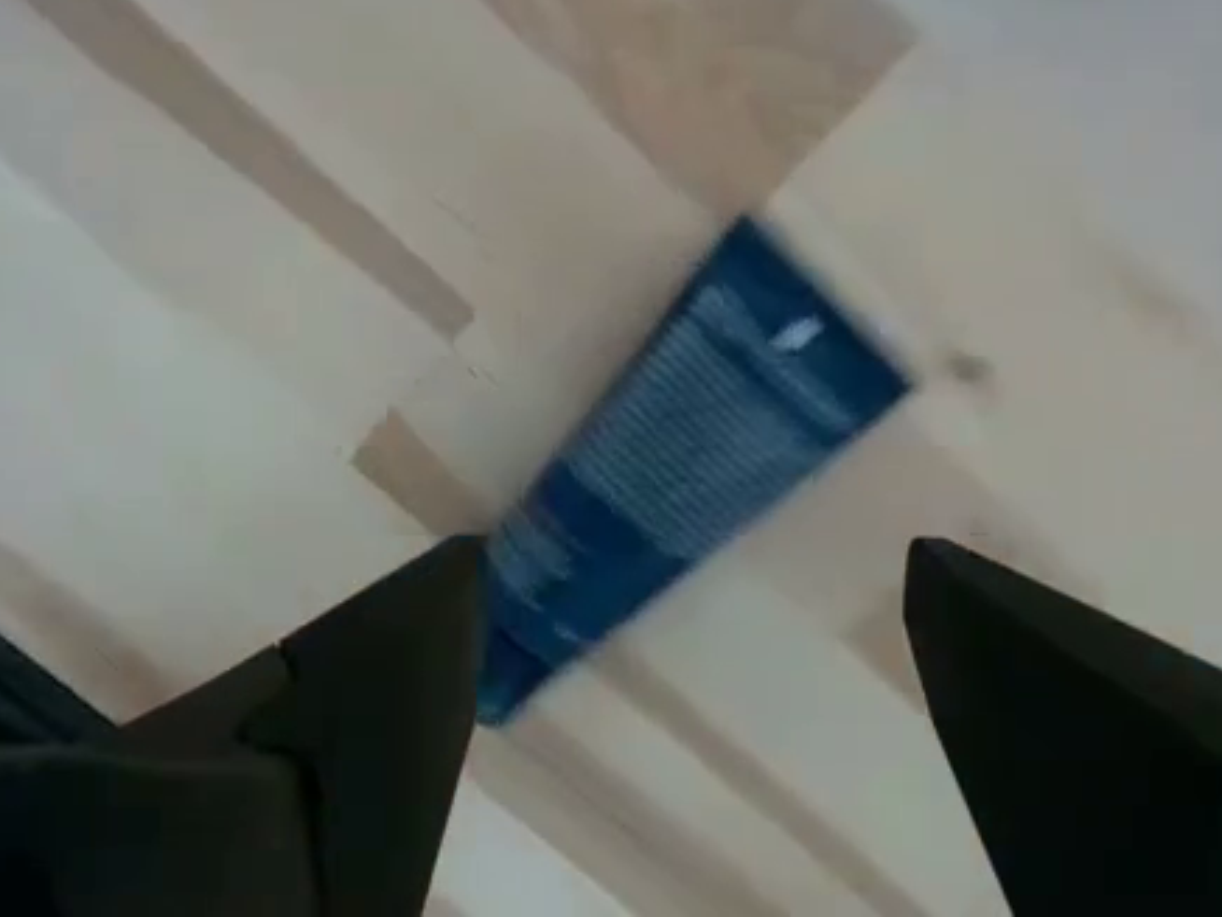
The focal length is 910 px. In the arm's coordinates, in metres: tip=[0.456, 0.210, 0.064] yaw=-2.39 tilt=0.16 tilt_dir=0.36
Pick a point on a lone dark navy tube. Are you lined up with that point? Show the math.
Lone dark navy tube: pixel (668, 469)
Spot straight below the gripper: (718, 432)
Error right in the image ≈ -0.009 m
Error up in the image ≈ -0.007 m
Image right, in the arm's axes = (cos(yaw), sin(yaw)) = (cos(-2.39), sin(-2.39)) = (-0.731, -0.683)
Image up, in the arm's axes = (-sin(yaw), cos(yaw)) = (0.683, -0.731)
Move = error right × image right + error up × image up = -0.009 × (-0.731, -0.683) + (-0.007) × (0.683, -0.731) = (0.002, 0.011) m
New position = tip + move = (0.456, 0.210) + (0.002, 0.011) = (0.458, 0.221) m
Distance to move = √(0.002² + 0.011²) = 0.011 m
Lined up (within 0.02 m)? 0.011 < 0.02, so yes
